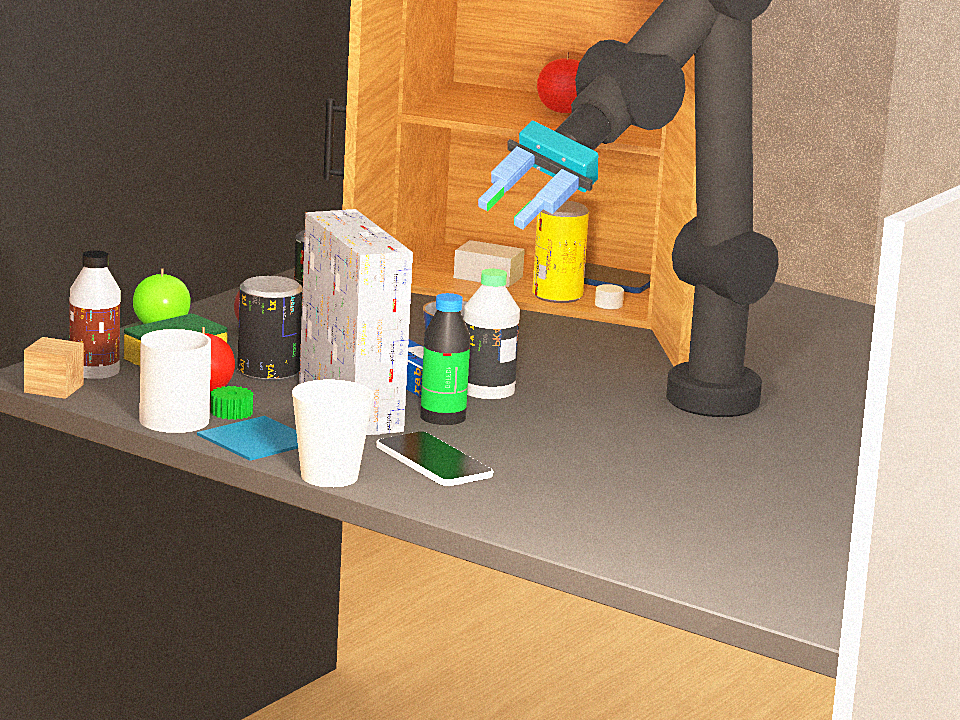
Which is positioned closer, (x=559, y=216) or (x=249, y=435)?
(x=249, y=435)

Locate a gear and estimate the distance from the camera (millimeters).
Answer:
[231,402], 3229 millimeters

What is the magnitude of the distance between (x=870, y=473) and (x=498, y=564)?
462 mm

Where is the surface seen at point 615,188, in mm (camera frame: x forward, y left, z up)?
(3810, -181, 230)

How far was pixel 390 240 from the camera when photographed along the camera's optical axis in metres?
3.193

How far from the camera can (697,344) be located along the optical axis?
3336 millimetres

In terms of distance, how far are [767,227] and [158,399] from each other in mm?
2888

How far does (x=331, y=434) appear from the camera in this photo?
9.924 ft

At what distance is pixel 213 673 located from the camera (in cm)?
422.3

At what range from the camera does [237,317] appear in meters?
3.513

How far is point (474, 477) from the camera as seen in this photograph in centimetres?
308.9

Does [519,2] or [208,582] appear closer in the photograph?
[519,2]

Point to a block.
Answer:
[53, 367]

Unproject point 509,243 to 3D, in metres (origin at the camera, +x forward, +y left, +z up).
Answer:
(3.882, -0.040, 0.159)

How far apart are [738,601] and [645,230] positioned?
107.4 centimetres

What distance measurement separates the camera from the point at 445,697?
442.3 centimetres

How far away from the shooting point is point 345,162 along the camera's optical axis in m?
3.501

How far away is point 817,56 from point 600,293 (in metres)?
2.185

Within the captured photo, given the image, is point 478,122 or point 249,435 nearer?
point 249,435
